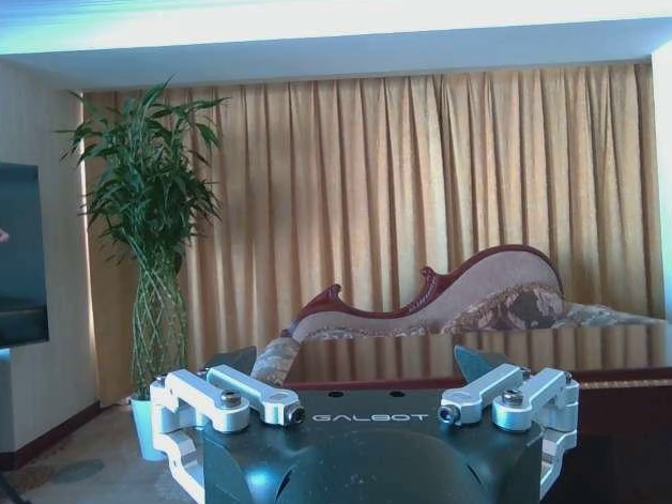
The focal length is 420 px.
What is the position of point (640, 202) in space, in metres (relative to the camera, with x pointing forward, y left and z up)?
(3.072, -2.231, 0.361)

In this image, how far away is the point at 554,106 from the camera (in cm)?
311.5

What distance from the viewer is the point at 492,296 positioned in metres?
2.307

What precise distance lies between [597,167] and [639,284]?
0.911 meters

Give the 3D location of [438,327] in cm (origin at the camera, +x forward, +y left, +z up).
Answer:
(241.3, -58.6, -43.7)

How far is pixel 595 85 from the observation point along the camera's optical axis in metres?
3.120

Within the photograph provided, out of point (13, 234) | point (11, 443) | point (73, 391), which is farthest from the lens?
point (73, 391)

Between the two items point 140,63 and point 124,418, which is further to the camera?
point 124,418

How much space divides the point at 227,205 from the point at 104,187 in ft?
3.160

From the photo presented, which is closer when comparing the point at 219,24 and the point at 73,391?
the point at 219,24

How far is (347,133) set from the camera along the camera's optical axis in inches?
121.82

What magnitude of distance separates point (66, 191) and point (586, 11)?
3.378 metres

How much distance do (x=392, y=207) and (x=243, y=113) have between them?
1289 millimetres

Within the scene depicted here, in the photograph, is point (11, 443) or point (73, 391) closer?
point (11, 443)

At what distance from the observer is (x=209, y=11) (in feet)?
7.519

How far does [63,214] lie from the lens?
2829 mm

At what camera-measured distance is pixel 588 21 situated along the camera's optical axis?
2.284 metres

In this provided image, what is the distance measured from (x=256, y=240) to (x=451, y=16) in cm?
188.3

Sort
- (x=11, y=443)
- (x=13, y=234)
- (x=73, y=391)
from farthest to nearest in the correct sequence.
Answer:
(x=73, y=391)
(x=11, y=443)
(x=13, y=234)

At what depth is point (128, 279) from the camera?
10.308 feet

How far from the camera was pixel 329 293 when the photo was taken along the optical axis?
253.4 cm

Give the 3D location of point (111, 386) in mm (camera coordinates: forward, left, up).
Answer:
(3090, 1661, -1000)

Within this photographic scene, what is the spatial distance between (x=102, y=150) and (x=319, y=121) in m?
1.480
